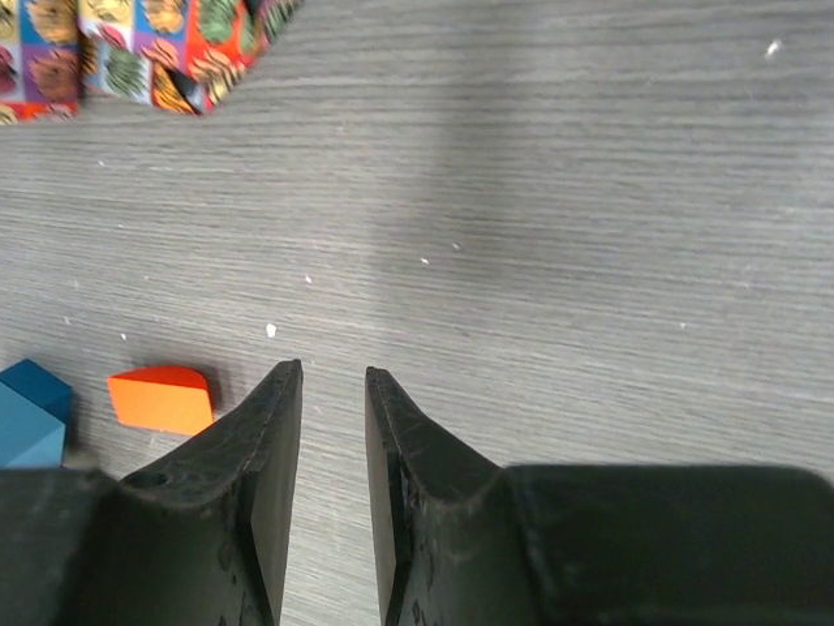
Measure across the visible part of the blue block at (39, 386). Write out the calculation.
Real size ≈ 3.7 cm
Endpoints: (10, 367), (71, 407)
Size in pixels = sqrt((71 - 10)^2 + (407 - 367)^2) = 73 px
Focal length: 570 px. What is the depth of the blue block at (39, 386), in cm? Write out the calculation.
Distance from the camera = focal length * real size / size in pixels = 570 * 3.7 / 73 = 28.9 cm
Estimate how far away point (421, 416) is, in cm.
10.5
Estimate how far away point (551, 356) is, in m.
0.184
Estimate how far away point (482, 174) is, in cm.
17.1
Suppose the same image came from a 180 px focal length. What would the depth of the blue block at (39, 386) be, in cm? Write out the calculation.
Distance from the camera = focal length * real size / size in pixels = 180 * 3.7 / 73 = 9.1 cm
